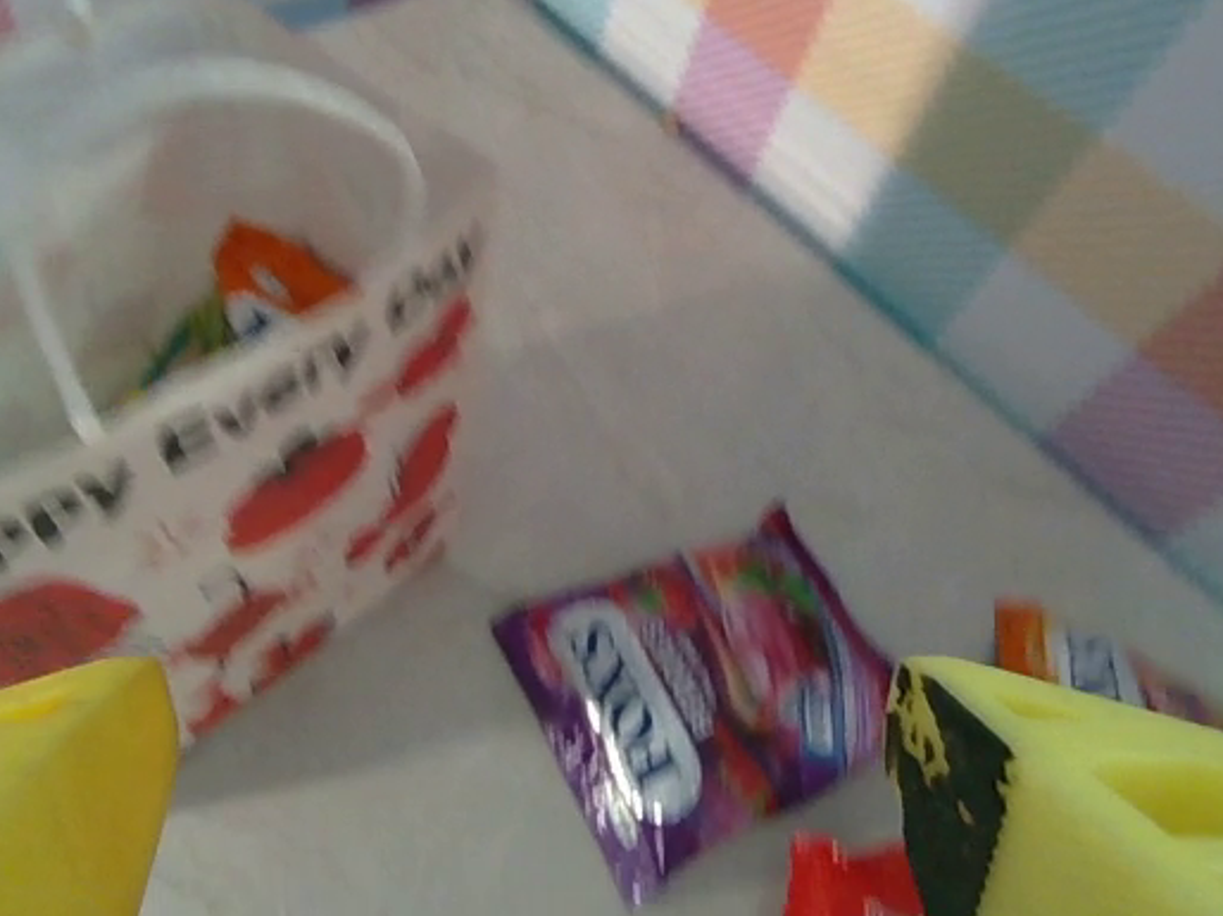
Grasp planning: width of the purple packet at column 707, row 700?

15.6 centimeters

I want to know how far the purple packet at column 707, row 700 is from the red packet at column 850, row 888.

9.0 centimeters

